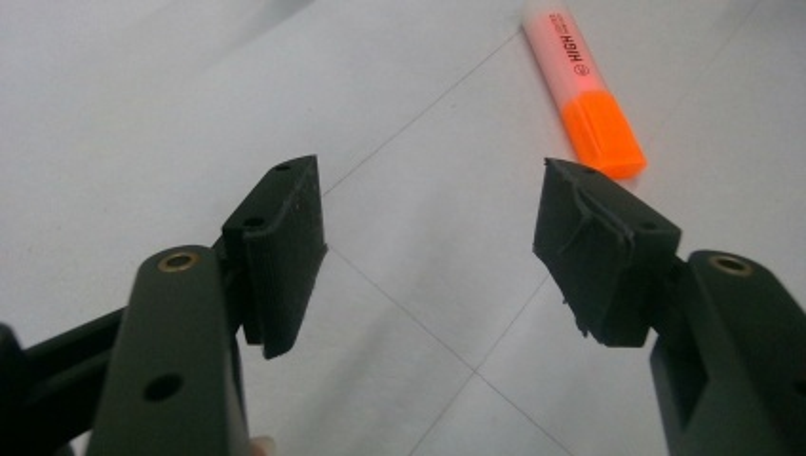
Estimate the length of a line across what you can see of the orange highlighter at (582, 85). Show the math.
Actual size ~ 2.2 cm
Edge pixels: (556, 99), (600, 77)
Size in pixels = sqrt((600 - 556)**2 + (99 - 77)**2) = 49 px
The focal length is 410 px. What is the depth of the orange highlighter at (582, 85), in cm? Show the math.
Depth = focal length * actual size / size in pixels = 410 * 2.2 / 49 = 18.4 cm
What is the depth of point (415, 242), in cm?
16.5
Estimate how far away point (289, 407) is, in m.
0.135
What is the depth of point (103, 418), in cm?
4.7
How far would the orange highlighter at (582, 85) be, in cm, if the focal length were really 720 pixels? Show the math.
Depth = focal length * actual size / size in pixels = 720 * 2.2 / 49 = 32.3 cm
